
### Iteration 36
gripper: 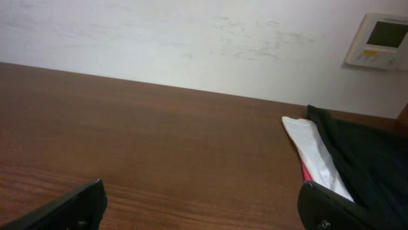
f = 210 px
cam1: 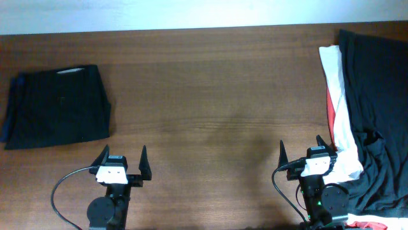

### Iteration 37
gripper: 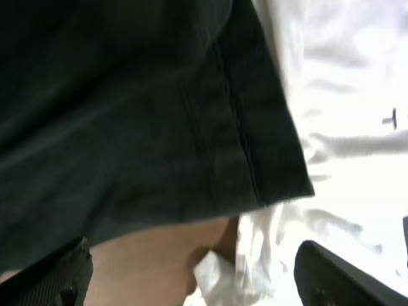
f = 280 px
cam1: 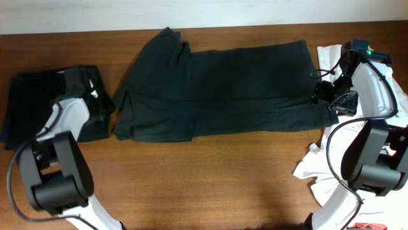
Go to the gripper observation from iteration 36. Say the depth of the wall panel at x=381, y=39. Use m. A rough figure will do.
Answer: Approx. 0.51 meters.
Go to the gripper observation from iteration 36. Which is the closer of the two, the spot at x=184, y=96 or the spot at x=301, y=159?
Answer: The spot at x=301, y=159.
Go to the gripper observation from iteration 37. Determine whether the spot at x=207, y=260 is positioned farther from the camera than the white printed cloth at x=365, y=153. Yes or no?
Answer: Yes.
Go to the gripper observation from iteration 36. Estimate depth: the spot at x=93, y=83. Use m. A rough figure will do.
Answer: Approx. 0.59 meters.
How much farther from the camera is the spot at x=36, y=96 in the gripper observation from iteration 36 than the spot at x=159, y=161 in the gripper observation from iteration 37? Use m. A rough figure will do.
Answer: 0.32 meters.
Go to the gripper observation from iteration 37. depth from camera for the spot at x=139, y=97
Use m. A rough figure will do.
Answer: Approx. 0.16 meters.
